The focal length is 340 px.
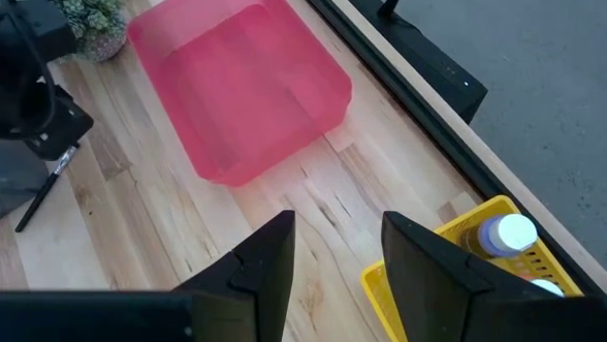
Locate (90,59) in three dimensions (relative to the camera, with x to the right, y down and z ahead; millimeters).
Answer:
(-298, -156, 471)

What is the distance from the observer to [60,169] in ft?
1.483

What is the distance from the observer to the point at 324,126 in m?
0.385

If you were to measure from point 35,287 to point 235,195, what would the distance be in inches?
10.39

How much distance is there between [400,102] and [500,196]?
0.162m

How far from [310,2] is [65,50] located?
30.5 centimetres

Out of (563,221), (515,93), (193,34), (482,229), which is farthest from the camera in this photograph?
(515,93)

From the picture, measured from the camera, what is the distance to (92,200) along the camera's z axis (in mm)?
432

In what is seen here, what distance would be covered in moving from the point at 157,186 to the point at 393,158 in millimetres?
291

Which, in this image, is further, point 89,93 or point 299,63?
point 89,93

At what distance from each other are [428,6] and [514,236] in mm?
1462

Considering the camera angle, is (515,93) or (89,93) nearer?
(89,93)

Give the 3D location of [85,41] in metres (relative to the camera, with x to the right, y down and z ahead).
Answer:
(-0.279, -0.165, 0.430)

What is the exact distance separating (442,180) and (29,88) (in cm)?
42.4

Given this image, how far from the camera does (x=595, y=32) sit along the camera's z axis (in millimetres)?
1288

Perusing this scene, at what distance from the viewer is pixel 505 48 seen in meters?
1.319

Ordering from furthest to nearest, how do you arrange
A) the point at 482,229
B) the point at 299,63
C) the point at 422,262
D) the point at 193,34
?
1. the point at 193,34
2. the point at 299,63
3. the point at 482,229
4. the point at 422,262

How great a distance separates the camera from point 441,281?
0.068 m

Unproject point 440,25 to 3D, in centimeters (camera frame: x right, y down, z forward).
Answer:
(57.6, -61.2, 139.5)

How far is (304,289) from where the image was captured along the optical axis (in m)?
0.358

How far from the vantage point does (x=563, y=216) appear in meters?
1.093

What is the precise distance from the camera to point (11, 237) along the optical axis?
0.432 meters
